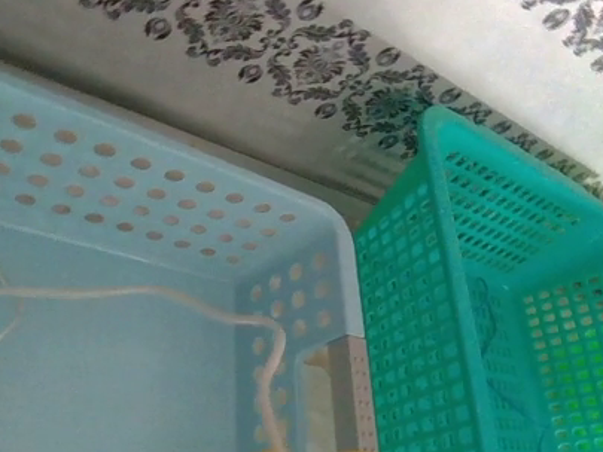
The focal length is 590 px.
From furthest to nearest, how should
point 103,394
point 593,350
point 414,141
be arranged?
point 593,350, point 414,141, point 103,394

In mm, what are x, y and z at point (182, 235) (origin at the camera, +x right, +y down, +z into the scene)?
(-57, 5, 281)

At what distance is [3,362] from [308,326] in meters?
0.130

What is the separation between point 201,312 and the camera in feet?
0.991

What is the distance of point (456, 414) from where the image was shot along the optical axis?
27.2cm

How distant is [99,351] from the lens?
0.851 feet

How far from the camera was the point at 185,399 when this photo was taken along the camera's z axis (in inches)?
10.85

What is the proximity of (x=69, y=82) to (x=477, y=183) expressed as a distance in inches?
10.44

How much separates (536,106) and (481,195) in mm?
71

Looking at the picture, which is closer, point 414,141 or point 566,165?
point 414,141

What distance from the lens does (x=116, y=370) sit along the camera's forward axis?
0.855 feet

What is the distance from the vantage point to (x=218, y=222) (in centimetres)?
27.4

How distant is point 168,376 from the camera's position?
27.6cm

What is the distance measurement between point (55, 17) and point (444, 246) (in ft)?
0.751

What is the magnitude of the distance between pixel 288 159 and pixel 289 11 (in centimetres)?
12.8

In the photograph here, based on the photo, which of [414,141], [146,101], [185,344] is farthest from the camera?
[414,141]

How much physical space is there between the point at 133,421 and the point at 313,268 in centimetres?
10.7

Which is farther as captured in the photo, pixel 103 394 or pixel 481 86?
pixel 481 86

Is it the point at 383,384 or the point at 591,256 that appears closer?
the point at 383,384

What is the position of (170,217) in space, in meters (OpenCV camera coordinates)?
(-0.060, -0.003, 0.269)

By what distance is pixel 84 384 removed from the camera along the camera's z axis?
24.9cm

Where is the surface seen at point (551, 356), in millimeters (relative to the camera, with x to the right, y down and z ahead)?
(207, 108, 472)

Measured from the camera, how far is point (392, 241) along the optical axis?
1.176 ft
